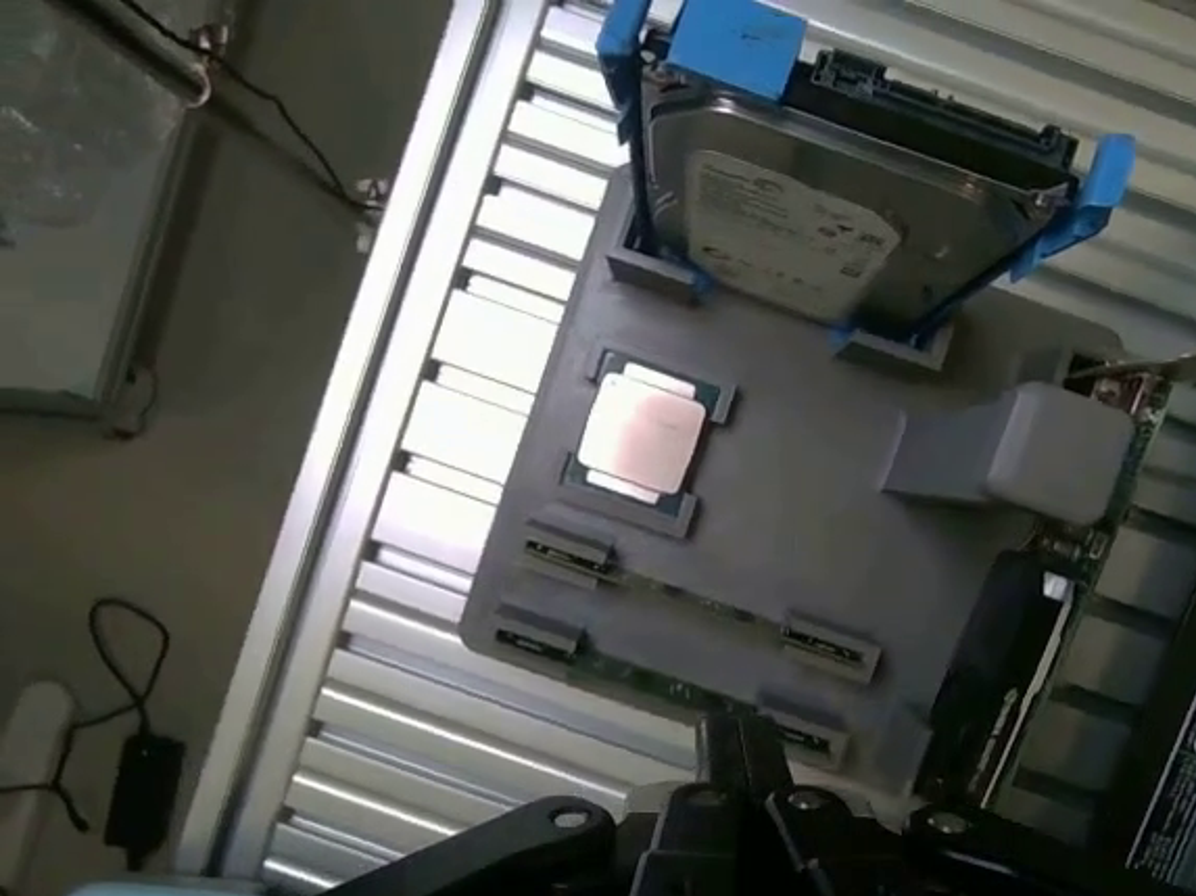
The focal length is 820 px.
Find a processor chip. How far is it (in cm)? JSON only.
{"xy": [641, 433], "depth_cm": 31.7}
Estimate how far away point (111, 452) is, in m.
1.207
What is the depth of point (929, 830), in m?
0.103
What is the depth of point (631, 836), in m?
0.107
